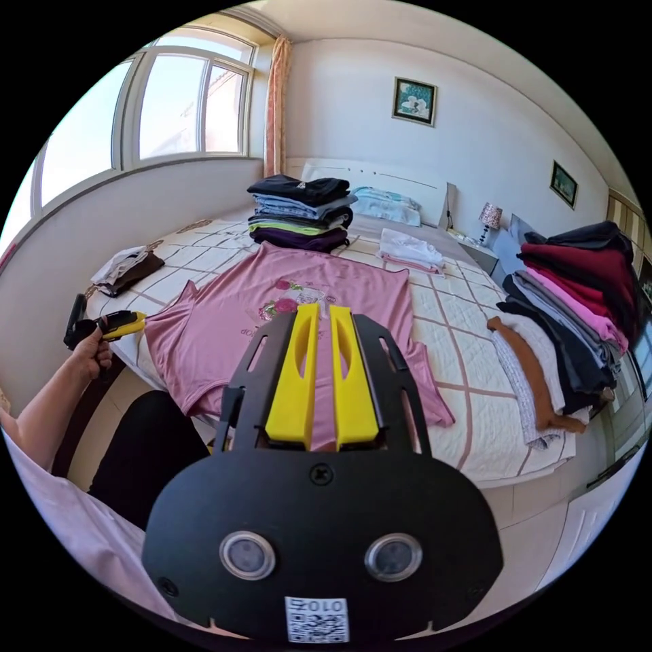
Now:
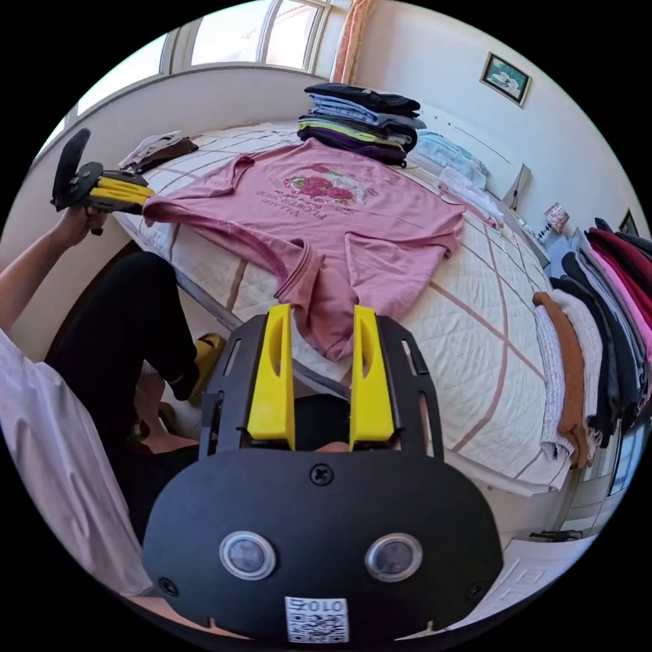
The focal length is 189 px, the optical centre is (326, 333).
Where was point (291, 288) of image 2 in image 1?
hidden
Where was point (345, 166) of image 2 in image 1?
[301, 273]
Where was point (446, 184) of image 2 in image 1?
[387, 252]
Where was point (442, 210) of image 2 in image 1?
[391, 286]
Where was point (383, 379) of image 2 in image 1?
moved
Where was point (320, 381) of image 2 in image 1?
hidden
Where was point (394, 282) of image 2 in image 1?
hidden
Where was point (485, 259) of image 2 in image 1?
[435, 318]
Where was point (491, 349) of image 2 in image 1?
[455, 404]
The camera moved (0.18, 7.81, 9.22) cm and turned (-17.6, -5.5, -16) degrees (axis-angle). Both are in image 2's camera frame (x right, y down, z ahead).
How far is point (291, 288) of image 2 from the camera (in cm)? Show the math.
Same point in image 1: hidden, so can't triangulate
Depth by eye ≈ 18.2 cm
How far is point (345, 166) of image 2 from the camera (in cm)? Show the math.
Same point in image 1: (301, 273)
Lens distortion: too large to triangulate
Depth by eye ≈ 35.5 cm
